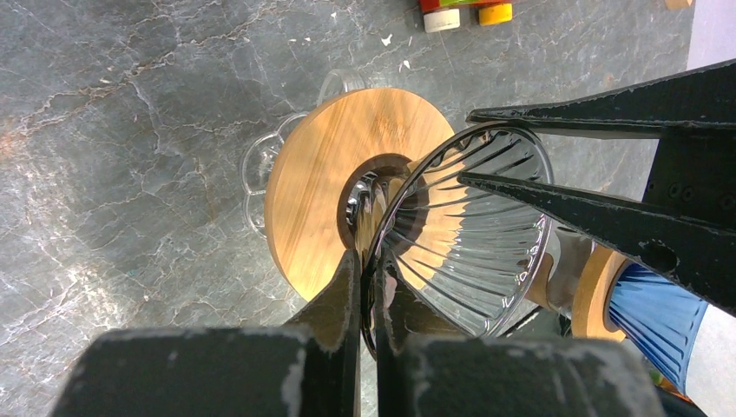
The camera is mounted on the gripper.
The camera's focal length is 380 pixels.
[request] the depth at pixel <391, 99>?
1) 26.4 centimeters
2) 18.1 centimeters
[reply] 2
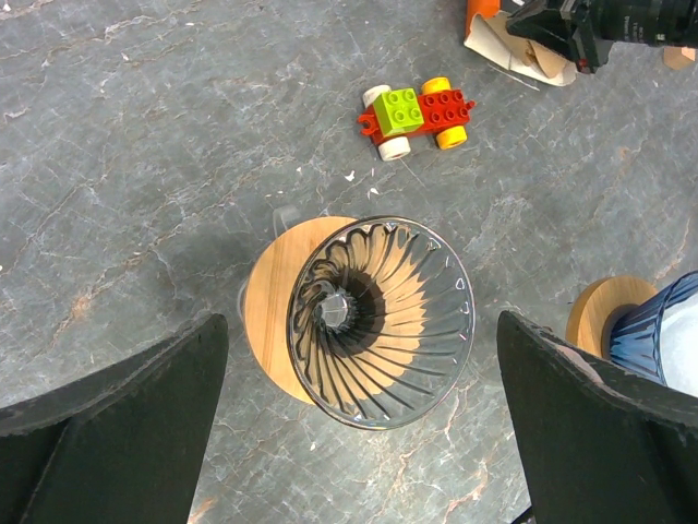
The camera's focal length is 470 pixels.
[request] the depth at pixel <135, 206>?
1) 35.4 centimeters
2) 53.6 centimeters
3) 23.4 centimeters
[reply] 1
